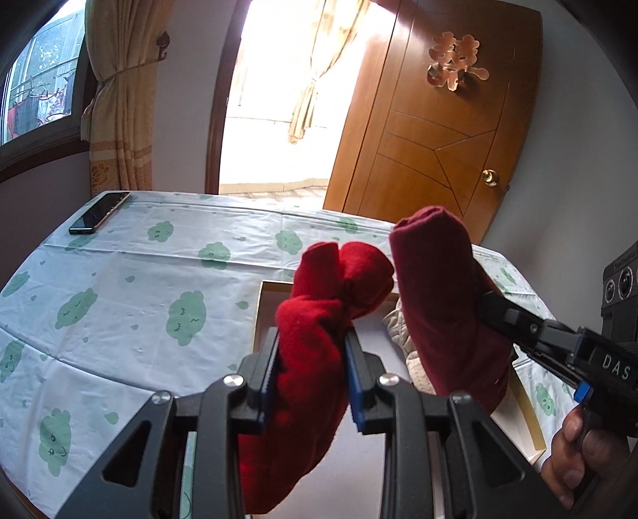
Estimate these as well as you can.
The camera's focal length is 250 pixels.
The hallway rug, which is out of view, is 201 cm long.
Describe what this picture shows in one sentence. Black grippers hold two rolled pieces of red fabric above an open box on a table with a patterned white cover, with a phone on the table and an open wooden door behind it.
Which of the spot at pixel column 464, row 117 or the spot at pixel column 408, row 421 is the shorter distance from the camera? spot at pixel column 408, row 421
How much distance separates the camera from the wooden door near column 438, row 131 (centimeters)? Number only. 77.4
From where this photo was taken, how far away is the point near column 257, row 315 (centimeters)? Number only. 21.0
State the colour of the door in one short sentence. The door is brown.
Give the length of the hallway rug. 201 cm
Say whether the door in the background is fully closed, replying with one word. No
